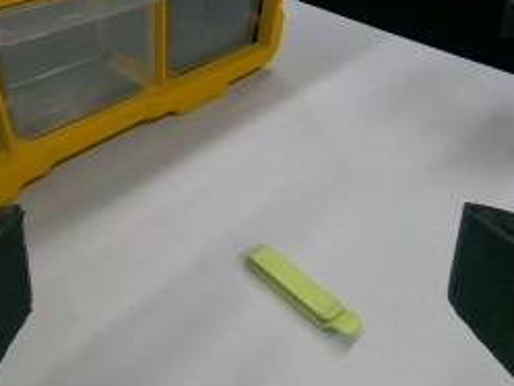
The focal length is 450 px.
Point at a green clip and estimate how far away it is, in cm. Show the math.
Position in the image: (320, 308)
Endpoints: (248, 250), (352, 332)
Size in the image = sqrt((352 - 248)**2 + (332 - 250)**2) = 132 px
Physical size ~ 6.5 cm
Depth = focal length * physical size / size in the image = 450 * 6.5 / 132 = 22.2 cm
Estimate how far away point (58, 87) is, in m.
0.271
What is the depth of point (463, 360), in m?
0.208
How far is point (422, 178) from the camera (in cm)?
30.9
